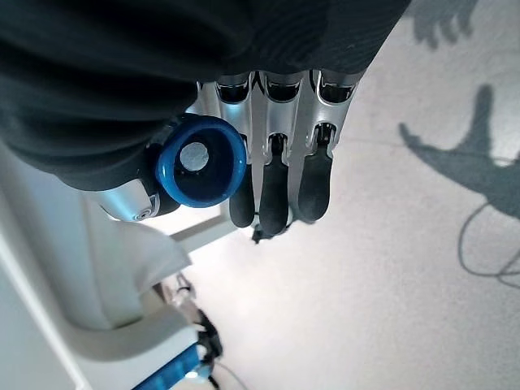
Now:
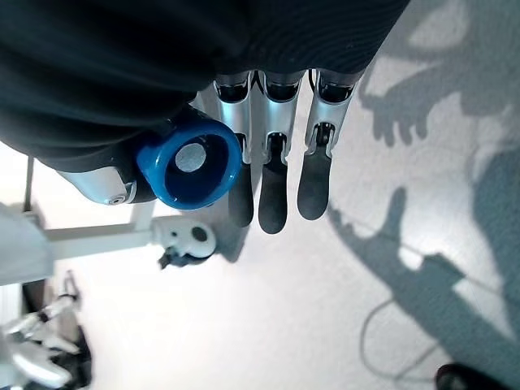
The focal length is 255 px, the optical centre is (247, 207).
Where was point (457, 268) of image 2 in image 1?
out of view
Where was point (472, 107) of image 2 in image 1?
out of view
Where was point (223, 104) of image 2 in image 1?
on the gripper
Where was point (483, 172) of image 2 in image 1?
out of view
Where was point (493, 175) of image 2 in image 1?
out of view
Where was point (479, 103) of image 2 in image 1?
out of view
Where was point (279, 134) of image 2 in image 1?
on the gripper
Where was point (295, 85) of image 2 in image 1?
on the gripper
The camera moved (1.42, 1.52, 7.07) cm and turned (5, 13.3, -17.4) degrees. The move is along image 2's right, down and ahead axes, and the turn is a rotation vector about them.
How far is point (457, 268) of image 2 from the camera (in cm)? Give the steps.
In image 1: out of view, so can't triangulate
Estimated depth ~ 36.1 cm
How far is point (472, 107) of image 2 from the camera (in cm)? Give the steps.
In image 1: out of view, so can't triangulate
Estimated depth ~ 33.6 cm
